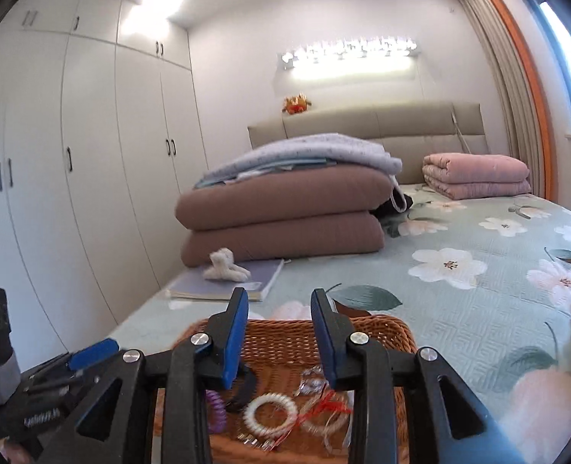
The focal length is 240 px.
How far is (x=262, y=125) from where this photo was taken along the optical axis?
1.65m

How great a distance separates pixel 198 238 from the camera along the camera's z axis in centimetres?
68.7

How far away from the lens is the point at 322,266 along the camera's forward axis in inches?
22.25

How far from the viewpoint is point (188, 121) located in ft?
5.75

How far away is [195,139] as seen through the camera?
1.85 m

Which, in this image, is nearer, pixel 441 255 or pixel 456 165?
pixel 441 255

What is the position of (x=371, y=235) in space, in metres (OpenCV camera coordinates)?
(0.223, 0.009, 0.579)

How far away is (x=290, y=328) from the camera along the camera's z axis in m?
0.28

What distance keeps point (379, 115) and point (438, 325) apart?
1.56m

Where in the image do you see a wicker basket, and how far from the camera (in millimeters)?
(395, 326), 230 millimeters

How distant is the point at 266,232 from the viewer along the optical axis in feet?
2.06

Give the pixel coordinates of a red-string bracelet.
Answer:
(325, 410)

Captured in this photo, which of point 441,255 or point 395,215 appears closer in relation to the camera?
point 441,255

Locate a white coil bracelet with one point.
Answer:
[270, 414]

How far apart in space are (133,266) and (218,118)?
1442 millimetres

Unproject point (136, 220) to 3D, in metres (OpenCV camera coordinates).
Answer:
(-0.896, -0.069, 1.207)

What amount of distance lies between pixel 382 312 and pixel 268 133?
1582 mm

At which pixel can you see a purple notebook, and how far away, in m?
[258,282], 0.514 m

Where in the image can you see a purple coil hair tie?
(215,410)

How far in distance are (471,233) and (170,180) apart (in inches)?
69.05

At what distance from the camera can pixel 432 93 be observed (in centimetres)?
136.9

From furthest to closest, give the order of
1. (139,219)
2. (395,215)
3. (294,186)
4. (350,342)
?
(139,219), (395,215), (294,186), (350,342)
